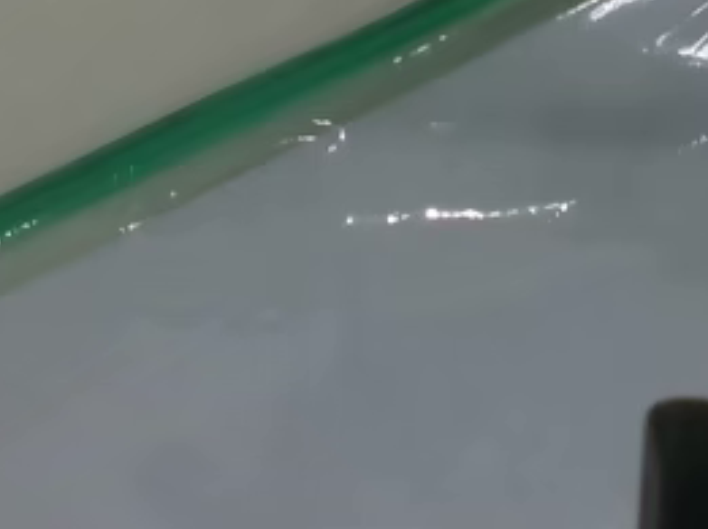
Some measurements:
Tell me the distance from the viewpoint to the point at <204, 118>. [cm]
The depth is 37.4 cm.
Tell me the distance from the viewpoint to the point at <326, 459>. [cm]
The depth is 36.4 cm.
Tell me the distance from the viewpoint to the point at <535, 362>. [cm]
The depth is 36.6 cm.
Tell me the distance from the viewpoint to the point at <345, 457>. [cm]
The depth is 36.4 cm.
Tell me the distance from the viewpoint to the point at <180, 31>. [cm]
The depth is 37.7 cm.
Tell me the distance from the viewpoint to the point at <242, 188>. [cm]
The depth is 37.2 cm.
